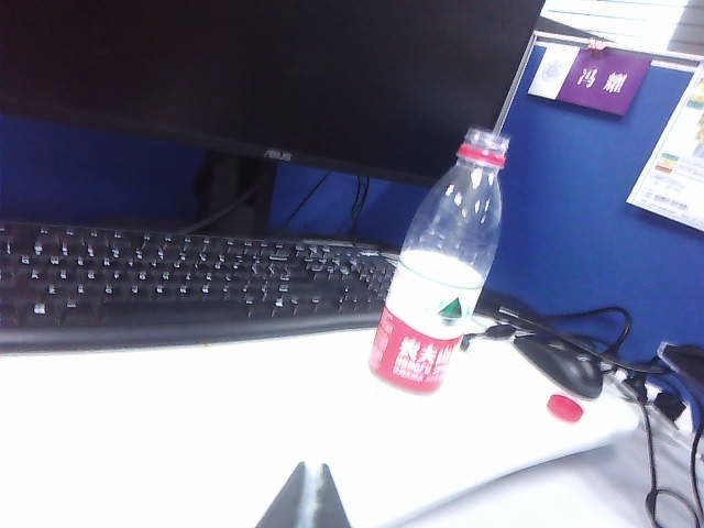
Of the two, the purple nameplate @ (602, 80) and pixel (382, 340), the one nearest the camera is pixel (382, 340).
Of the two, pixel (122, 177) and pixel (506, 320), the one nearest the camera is pixel (122, 177).
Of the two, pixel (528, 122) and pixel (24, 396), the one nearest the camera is pixel (24, 396).
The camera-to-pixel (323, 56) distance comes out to 48.1cm.
